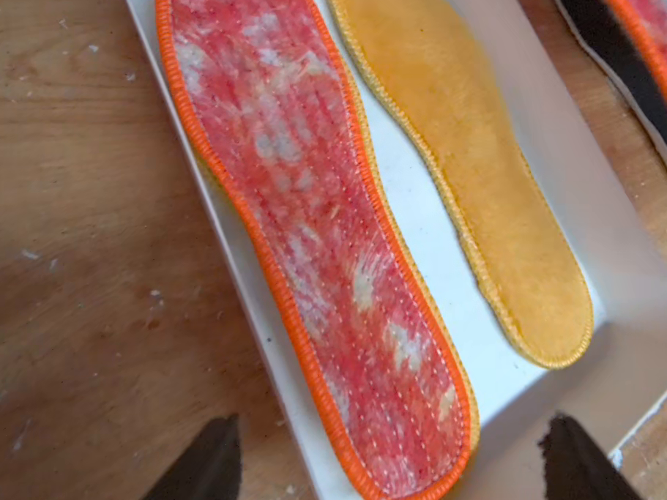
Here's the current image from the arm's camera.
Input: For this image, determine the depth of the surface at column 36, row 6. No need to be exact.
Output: approx. 198 mm
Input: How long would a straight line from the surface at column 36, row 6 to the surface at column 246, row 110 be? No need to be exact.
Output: approx. 94 mm
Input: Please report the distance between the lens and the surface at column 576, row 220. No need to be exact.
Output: approx. 251 mm
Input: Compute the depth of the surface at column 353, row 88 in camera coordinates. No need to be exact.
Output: approx. 216 mm
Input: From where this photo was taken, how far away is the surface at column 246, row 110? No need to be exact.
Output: approx. 193 mm
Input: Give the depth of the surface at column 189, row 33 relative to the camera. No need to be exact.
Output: approx. 189 mm
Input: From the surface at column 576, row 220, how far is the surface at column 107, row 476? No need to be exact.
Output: approx. 226 mm
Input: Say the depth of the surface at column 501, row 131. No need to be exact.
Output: approx. 249 mm
